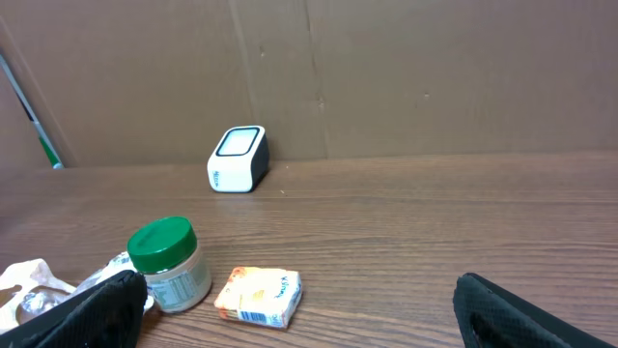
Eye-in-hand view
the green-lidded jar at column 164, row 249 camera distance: 304mm.
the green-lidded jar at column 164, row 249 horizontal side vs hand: Left.
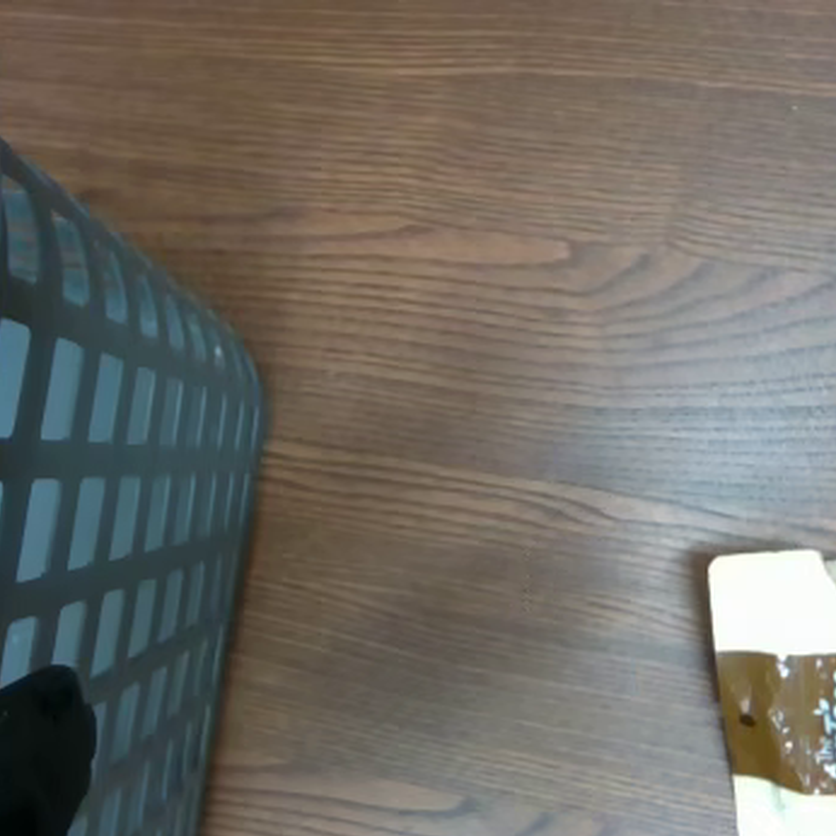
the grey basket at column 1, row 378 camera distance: 171mm.
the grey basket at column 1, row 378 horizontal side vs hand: Left.
